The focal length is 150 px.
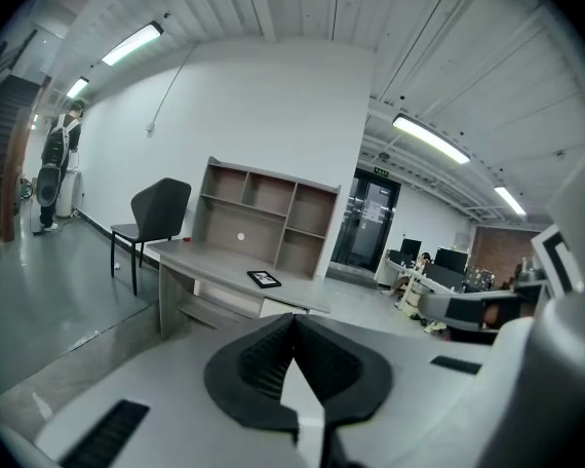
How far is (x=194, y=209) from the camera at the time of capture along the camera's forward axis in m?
1.077

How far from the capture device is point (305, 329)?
0.091 metres

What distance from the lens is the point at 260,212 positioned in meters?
1.041

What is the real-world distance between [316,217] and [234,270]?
611mm

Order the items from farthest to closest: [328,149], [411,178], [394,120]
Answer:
1. [411,178]
2. [394,120]
3. [328,149]

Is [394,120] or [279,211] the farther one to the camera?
[394,120]

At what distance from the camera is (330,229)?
3.342 ft

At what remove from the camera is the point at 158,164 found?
1.075 meters

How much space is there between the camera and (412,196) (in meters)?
3.462

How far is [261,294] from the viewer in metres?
0.631

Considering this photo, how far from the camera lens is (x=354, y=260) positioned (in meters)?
3.757

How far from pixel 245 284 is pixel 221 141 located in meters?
1.066

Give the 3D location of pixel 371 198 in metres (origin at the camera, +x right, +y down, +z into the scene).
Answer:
(1.970, -0.896, 3.626)

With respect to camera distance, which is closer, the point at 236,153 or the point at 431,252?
the point at 236,153

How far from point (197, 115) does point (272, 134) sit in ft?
2.424

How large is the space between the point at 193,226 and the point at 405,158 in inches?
133.66

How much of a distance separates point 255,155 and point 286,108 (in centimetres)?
44.2

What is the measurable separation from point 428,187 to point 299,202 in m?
4.018

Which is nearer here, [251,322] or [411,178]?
[251,322]

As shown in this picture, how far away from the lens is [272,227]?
1.052m

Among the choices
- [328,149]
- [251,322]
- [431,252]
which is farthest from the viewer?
[431,252]

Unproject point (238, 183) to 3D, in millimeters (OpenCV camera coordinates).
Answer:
(-381, -363, 1042)

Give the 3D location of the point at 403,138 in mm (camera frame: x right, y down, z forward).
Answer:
(1813, -1573, 1990)
